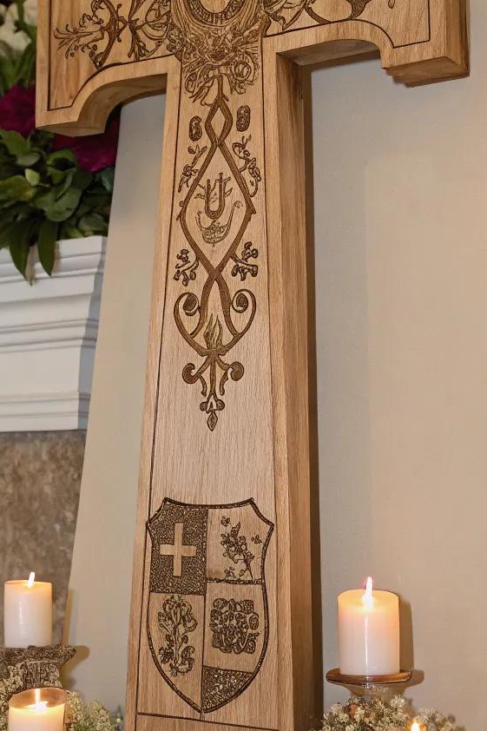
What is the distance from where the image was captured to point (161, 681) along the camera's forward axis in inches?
45.7

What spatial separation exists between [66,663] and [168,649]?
20 cm

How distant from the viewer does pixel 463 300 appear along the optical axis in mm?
1134

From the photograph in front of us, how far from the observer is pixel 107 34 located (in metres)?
1.31

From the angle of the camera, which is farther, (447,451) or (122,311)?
(122,311)

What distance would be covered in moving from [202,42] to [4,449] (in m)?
0.70

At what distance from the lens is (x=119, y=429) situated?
4.44ft

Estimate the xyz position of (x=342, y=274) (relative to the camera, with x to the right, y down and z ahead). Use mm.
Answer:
(98, -90, 1210)

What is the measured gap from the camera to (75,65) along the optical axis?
4.39 ft

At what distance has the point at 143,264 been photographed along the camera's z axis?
1366 millimetres

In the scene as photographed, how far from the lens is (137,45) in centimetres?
128

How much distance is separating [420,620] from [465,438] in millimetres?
170

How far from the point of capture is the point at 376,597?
1.07m

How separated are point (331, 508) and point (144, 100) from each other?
53cm

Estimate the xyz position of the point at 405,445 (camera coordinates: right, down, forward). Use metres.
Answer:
(0.15, 0.07, 1.16)

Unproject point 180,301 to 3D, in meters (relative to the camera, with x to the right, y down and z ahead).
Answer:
(-0.06, -0.06, 1.20)

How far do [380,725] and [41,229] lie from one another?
0.81m

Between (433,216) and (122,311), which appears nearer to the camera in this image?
(433,216)

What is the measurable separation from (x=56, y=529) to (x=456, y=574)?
0.67 m

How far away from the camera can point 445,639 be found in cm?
112
